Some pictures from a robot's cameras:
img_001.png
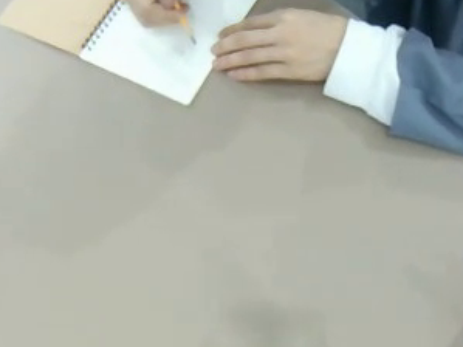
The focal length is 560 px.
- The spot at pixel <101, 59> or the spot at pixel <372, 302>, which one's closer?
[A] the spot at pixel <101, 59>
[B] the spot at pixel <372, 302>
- B
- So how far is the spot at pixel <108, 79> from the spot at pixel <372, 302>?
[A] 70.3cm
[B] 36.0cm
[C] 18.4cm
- B
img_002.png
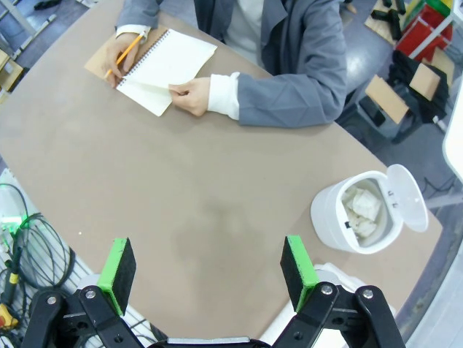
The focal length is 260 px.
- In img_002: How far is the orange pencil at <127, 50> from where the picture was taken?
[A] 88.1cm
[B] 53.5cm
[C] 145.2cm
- B
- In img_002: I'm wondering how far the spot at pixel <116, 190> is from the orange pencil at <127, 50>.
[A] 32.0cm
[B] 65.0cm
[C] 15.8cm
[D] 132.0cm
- A
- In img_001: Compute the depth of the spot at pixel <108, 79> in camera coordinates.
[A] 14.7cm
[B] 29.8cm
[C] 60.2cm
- C
